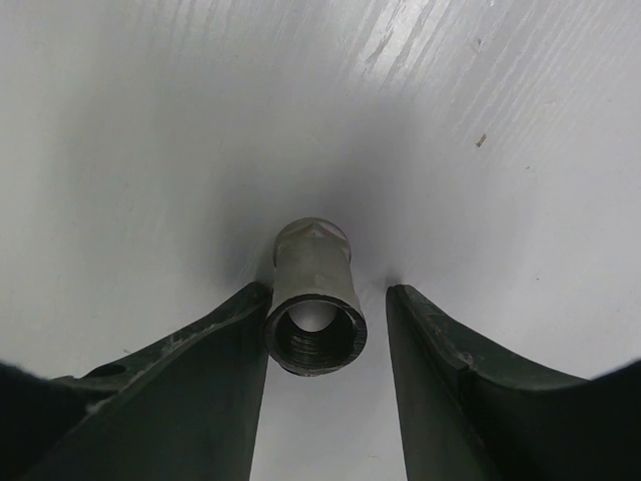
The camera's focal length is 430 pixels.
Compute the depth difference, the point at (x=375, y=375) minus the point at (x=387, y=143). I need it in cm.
4.1cm

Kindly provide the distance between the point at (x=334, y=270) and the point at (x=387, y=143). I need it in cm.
4.1cm

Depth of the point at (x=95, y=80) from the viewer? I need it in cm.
11.8cm

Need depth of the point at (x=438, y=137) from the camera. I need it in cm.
12.7cm

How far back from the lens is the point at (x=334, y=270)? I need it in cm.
12.1cm

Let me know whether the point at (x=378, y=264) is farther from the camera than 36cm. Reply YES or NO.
NO

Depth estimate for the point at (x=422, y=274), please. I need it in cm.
14.9cm

